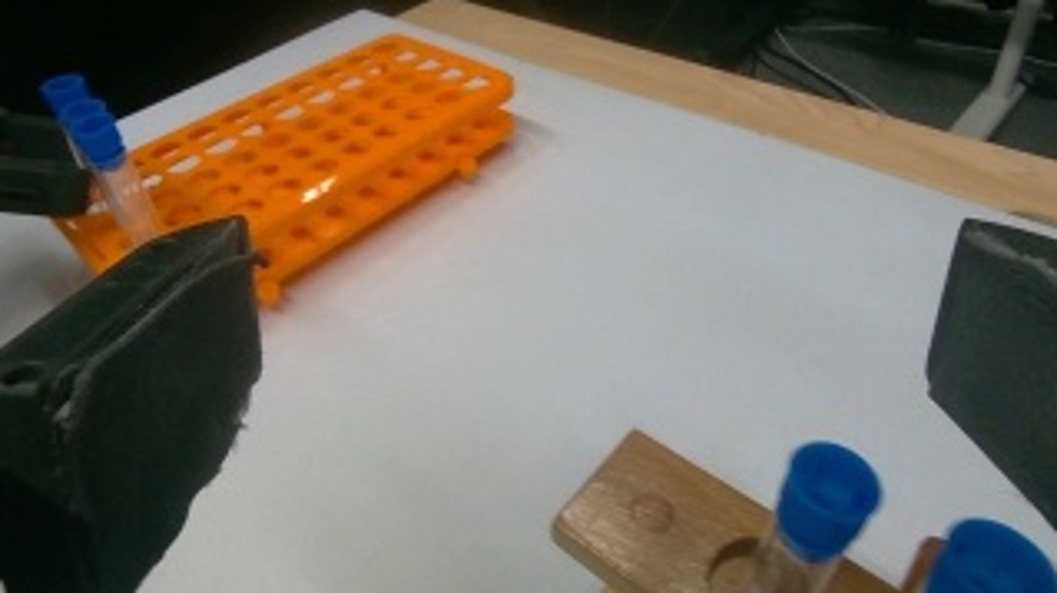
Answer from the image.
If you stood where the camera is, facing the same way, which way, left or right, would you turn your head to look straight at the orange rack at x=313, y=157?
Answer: Left.
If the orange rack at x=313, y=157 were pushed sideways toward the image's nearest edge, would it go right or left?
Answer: Left.
